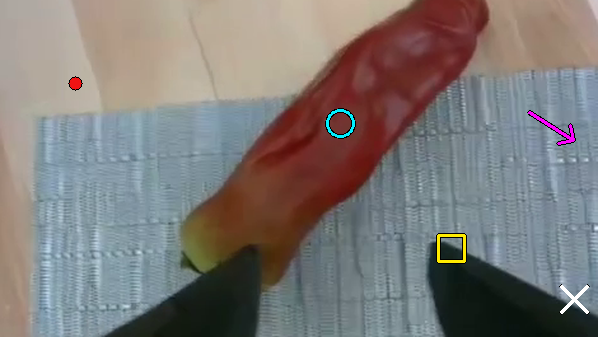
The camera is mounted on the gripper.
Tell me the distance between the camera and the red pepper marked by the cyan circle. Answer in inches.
5 inches.
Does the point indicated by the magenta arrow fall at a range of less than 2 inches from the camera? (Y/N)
N.
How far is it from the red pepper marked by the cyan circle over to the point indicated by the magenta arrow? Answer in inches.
3 inches.
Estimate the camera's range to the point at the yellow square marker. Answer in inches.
4 inches.
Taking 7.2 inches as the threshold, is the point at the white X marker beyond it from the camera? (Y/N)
N.
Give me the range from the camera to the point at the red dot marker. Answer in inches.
6 inches.
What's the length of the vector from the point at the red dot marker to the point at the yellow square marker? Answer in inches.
6 inches.
